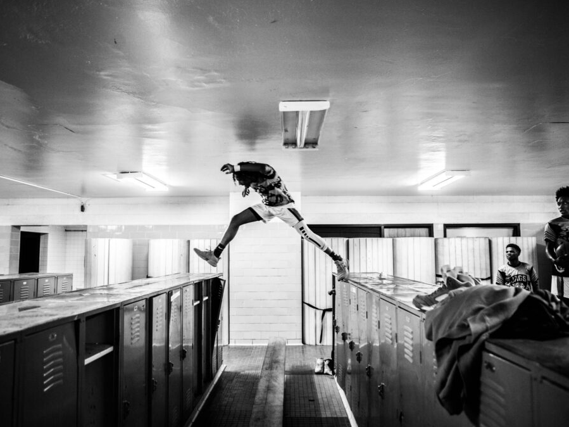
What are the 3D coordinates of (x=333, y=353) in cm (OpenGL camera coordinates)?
(77, -219, -577)

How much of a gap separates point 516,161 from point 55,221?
8.79m

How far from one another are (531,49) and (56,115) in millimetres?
3566

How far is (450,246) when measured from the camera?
7.20 m

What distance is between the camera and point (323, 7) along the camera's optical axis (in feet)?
5.84

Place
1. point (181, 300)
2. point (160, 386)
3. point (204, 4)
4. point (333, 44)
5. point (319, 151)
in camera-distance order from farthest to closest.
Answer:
point (319, 151) → point (181, 300) → point (160, 386) → point (333, 44) → point (204, 4)

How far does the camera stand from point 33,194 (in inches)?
302

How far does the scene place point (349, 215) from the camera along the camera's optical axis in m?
7.93

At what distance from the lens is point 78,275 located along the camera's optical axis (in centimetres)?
1149

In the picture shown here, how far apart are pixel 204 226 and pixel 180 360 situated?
4478 millimetres

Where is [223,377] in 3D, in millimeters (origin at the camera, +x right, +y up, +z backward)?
(-918, -2473, -5558)

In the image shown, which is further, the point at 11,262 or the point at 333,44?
the point at 11,262

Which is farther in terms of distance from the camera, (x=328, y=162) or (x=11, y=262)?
(x=11, y=262)

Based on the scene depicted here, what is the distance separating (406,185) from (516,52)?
4714 millimetres

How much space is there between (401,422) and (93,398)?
1.93 metres

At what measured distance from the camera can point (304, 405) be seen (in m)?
4.56

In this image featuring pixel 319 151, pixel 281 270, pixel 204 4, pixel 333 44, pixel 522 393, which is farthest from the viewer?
pixel 281 270

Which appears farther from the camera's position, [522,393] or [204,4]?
[204,4]

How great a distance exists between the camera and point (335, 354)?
569cm

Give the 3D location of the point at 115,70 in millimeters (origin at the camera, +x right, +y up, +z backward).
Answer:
(-1095, 930, -2381)

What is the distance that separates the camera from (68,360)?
5.98 feet

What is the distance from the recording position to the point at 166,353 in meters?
3.27

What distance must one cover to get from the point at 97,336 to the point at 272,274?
5.05 m
